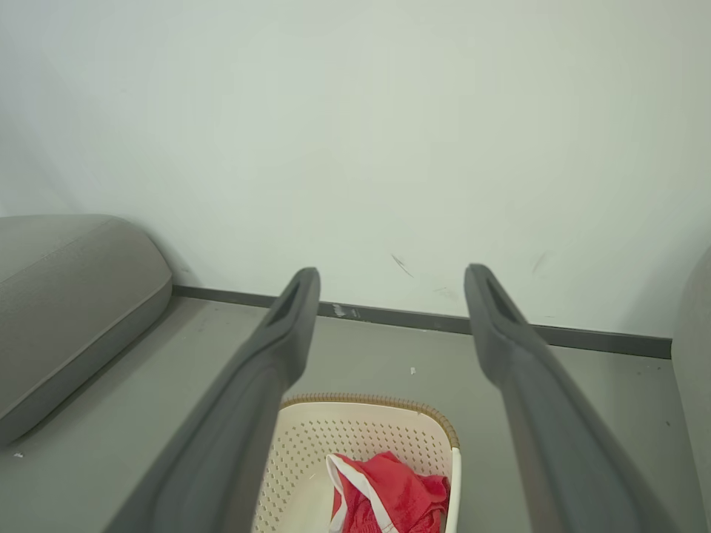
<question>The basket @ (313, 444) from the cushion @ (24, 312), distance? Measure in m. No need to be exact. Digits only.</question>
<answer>0.68</answer>
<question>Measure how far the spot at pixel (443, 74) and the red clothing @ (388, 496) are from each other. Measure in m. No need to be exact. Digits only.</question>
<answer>0.54</answer>
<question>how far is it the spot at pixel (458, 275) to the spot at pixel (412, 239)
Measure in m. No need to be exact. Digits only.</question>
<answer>0.11</answer>
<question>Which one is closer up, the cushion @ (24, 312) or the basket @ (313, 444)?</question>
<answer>basket</answer>
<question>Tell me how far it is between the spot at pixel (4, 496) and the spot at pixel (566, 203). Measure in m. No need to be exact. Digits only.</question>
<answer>1.14</answer>
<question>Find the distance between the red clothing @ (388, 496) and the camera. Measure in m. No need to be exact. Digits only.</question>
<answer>0.45</answer>
